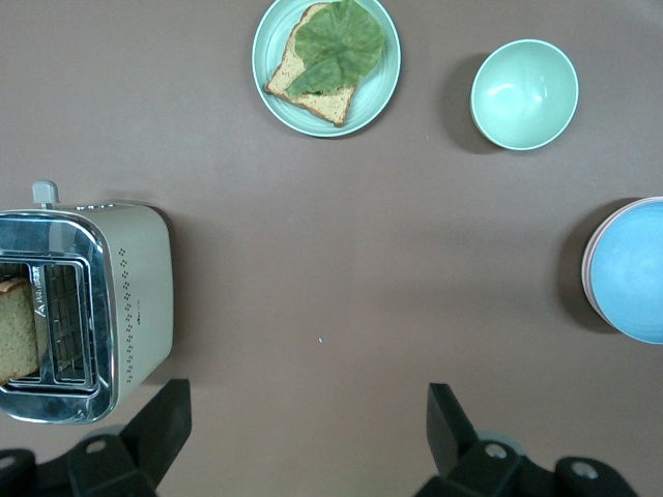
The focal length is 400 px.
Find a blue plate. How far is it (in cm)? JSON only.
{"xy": [633, 272], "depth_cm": 57.2}
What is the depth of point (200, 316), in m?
0.62
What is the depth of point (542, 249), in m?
0.59
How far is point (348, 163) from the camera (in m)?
0.58
